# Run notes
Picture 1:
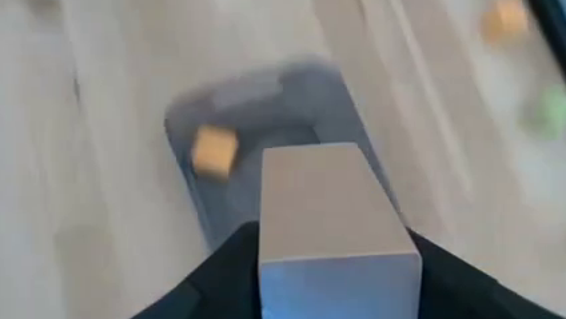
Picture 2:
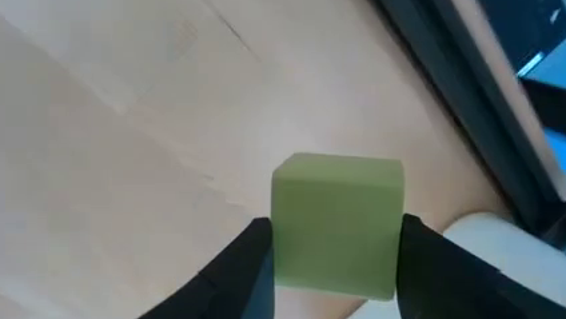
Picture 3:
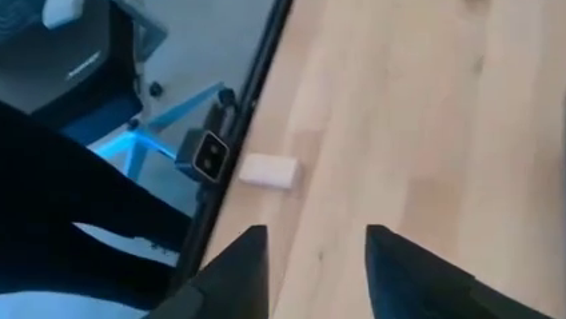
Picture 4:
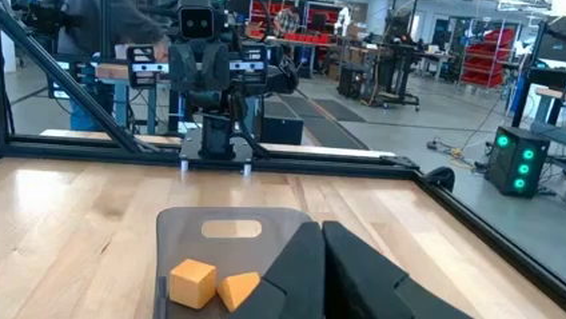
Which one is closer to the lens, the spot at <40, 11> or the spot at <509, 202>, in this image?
The spot at <40, 11> is the nearer one.
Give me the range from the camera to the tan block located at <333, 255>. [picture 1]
The depth is 7.8 cm.
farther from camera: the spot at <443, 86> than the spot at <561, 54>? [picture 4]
yes
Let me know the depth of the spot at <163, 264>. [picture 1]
35.4 cm.
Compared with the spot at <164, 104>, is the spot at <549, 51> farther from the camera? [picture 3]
no
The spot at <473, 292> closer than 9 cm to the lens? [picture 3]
yes
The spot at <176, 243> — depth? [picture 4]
Roughly 39.9 cm.
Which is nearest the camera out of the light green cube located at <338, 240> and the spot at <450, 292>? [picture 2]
The spot at <450, 292> is closer to the camera.
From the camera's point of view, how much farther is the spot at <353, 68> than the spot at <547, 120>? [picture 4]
196.5 cm behind.
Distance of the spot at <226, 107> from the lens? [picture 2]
I'd estimate 17.0 cm.
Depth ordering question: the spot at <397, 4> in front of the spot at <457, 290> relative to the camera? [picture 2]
no
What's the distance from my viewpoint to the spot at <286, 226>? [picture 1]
Its depth is about 9.0 cm.
